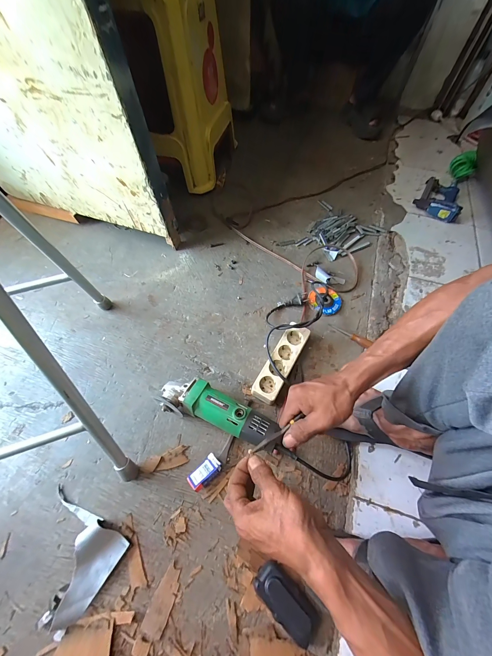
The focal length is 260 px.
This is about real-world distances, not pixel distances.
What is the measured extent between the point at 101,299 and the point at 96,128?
35.7cm

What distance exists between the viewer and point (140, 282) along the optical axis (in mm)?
734

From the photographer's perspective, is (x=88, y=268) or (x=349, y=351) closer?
(x=349, y=351)

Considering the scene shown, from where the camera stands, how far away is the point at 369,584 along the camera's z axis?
251 mm

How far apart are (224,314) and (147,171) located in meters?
0.37

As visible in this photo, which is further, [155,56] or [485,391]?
[155,56]

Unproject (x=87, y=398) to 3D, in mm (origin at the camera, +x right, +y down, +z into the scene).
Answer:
(-352, 157, 579)

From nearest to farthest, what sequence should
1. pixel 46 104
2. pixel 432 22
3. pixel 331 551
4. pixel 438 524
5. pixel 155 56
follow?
pixel 331 551 < pixel 438 524 < pixel 46 104 < pixel 155 56 < pixel 432 22

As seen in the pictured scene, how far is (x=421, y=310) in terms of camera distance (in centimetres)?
36.2

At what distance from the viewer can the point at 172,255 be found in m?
0.78

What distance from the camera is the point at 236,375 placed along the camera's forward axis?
2.017 ft

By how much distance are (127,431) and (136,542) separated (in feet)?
0.62

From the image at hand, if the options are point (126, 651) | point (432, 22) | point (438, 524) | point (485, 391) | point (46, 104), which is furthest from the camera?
point (432, 22)

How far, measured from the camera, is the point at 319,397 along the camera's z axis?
1.126ft

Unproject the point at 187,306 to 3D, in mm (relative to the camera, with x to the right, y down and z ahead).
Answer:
(-158, -57, 701)

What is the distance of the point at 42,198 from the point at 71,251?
197mm

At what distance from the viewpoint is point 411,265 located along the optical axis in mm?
780

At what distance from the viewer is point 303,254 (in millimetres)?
799

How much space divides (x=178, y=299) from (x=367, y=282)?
0.54m

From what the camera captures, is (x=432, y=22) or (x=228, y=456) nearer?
(x=228, y=456)

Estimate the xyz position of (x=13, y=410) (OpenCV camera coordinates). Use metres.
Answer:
(-0.503, 0.178, 0.567)

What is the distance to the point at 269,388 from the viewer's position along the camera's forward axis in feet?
1.89

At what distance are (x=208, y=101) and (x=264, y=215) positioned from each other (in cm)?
35.1
